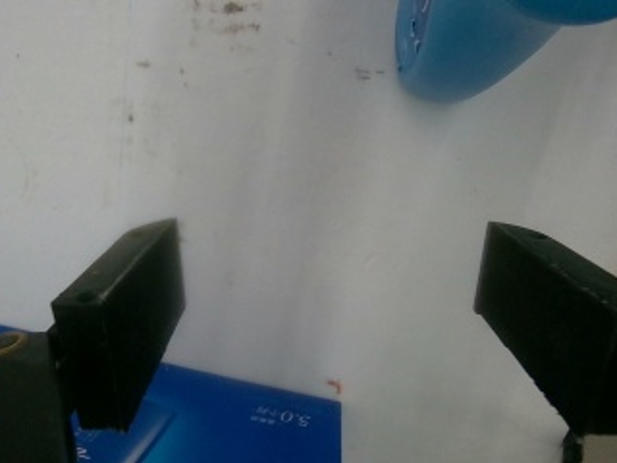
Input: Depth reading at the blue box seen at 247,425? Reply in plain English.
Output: It's roughly 22.2 centimetres from the lens.
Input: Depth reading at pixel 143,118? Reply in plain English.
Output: It's roughly 24.1 centimetres from the lens.
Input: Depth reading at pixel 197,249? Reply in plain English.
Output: It's roughly 25.2 centimetres from the lens.
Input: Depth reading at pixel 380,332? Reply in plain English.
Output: It's roughly 25.5 centimetres from the lens.
